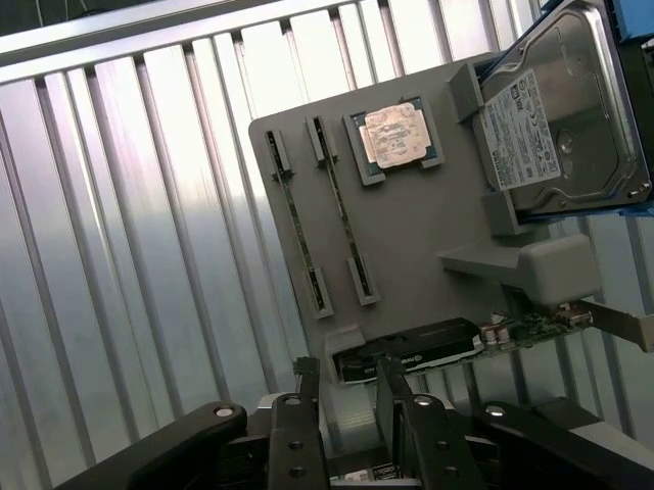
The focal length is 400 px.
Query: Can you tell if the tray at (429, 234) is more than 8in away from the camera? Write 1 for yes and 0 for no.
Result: 1
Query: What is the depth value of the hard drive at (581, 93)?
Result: Approximately 18.9cm.
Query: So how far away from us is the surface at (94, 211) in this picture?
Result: Roughly 31.8cm from the viewpoint.
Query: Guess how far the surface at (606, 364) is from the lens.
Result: Maybe 33.0cm.
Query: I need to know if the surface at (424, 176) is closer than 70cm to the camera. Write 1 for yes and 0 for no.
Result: 1
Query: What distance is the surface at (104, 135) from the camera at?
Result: About 31.8cm from the camera.
